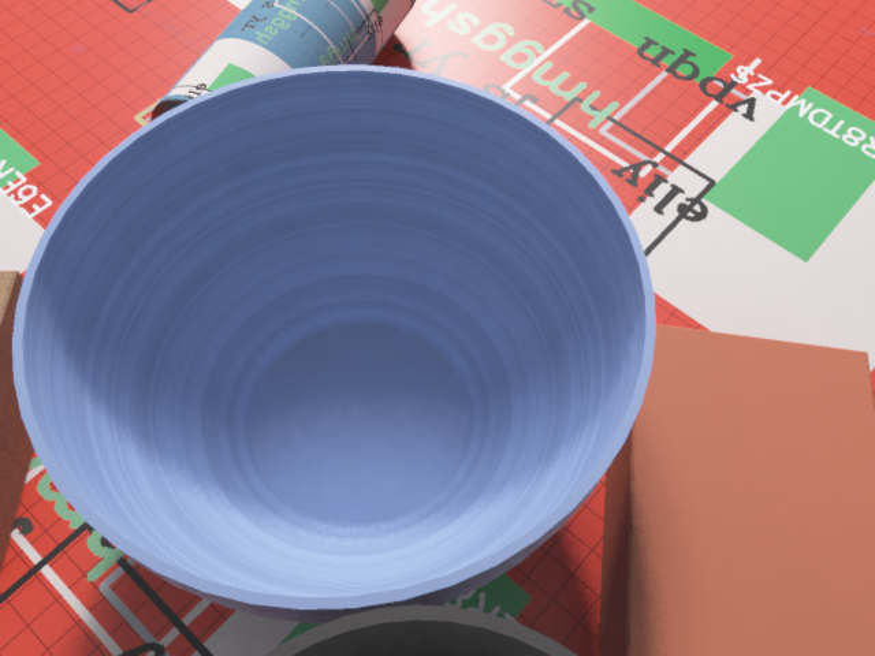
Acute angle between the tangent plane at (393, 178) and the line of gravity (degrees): 23
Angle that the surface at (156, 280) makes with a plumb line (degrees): 23
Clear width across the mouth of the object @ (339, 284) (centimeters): 16
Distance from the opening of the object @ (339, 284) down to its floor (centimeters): 8
